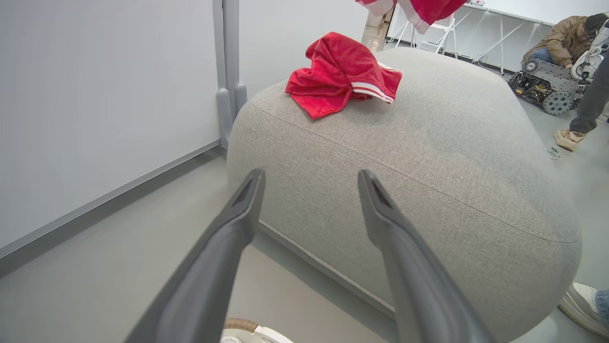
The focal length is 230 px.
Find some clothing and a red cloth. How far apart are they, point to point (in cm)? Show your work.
Clothing: pixel (563, 39), depth ≈ 197.1 cm
Red cloth: pixel (345, 75), depth ≈ 36.3 cm
Gap across the image ≈ 247.5 cm
Depth gap = 197.1 − 36.3 = 160.8 cm
Distance = √(gap across the image² + depth gap²) = √(247.5² + 160.8²) = 295.1 cm
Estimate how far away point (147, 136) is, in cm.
52.8
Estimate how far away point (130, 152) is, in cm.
51.0
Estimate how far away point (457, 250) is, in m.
0.278
